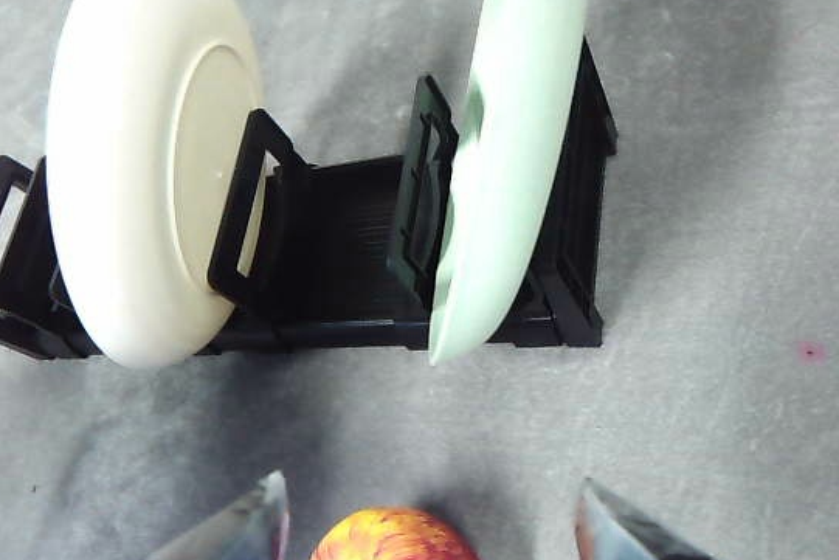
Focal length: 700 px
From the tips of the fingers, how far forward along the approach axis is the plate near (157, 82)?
17.6 centimetres.
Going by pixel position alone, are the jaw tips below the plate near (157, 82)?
Yes.
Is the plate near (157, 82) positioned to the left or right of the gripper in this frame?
Left.
